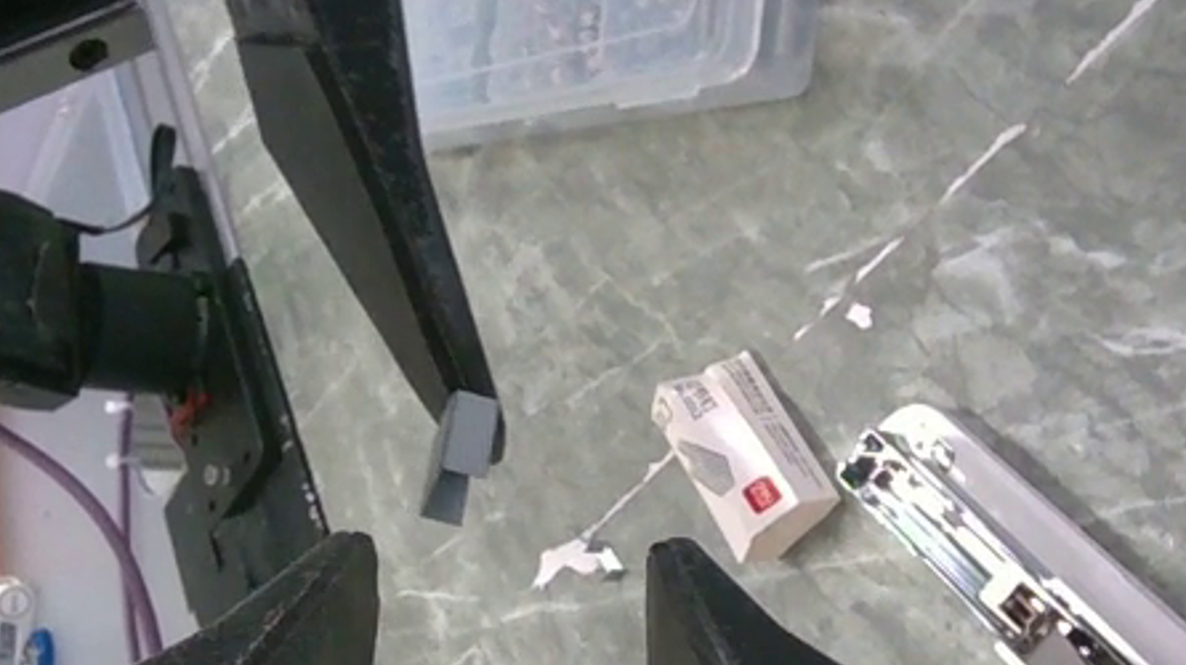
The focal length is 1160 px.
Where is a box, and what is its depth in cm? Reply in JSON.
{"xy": [748, 461], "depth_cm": 31.1}
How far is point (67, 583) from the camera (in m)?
0.725
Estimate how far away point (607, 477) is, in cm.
37.8
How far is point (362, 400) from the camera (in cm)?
49.2
